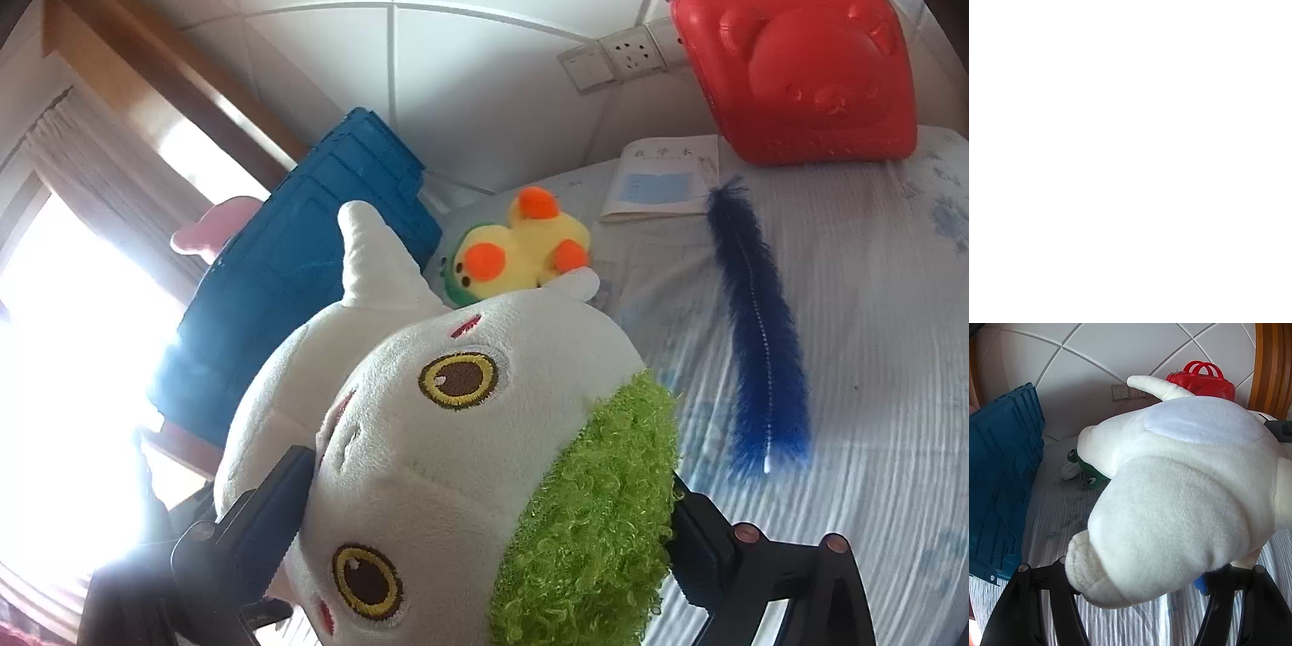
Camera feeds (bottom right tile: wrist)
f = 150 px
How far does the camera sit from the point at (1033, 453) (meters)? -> Depth: 0.385m.
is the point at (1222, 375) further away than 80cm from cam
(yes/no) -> no
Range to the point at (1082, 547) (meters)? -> Around 0.070m.
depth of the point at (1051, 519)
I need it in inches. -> Its depth is about 13.6in.
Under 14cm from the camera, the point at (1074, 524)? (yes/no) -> no
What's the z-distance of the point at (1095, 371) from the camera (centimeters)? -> Approximately 52.8cm.
